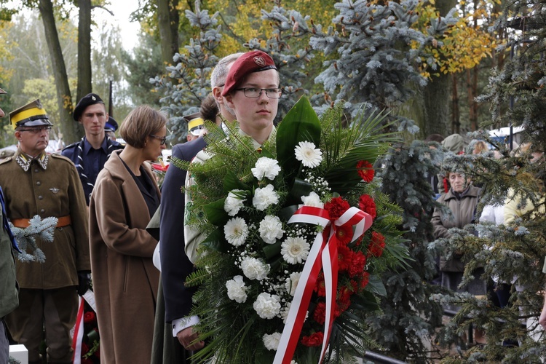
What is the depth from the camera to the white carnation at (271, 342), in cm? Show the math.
Edges: (262, 339), (280, 339)
Physical size parallel to the image plane ≈ 7.5 cm
Apparent size = 280 - 262 = 18 px
Focal length ≈ 730 px
Depth = focal length · physical size / apparent size = 730 · 7.5 / 18 = 304.2 cm
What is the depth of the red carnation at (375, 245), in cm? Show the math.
Edges: (380, 233), (373, 256)
Physical size parallel to the image plane ≈ 10.5 cm
Apparent size = √((380 - 373)² + (256 - 233)²) = 24 px
Depth = focal length · physical size / apparent size = 730 · 10.5 / 24 = 319.4 cm
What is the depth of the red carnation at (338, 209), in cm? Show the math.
Edges: (328, 215), (346, 200)
Physical size parallel to the image plane ≈ 9.7 cm
Apparent size = √((346 - 328)² + (215 - 200)²) = 23 px
Depth = focal length · physical size / apparent size = 730 · 9.7 / 23 = 307.9 cm
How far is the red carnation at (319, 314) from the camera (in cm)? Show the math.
Edges: (321, 301), (320, 324)
Physical size parallel to the image plane ≈ 9.6 cm
Apparent size = √((321 - 320)² + (324 - 301)²) = 23 px
Depth = focal length · physical size / apparent size = 730 · 9.6 / 23 = 304.7 cm
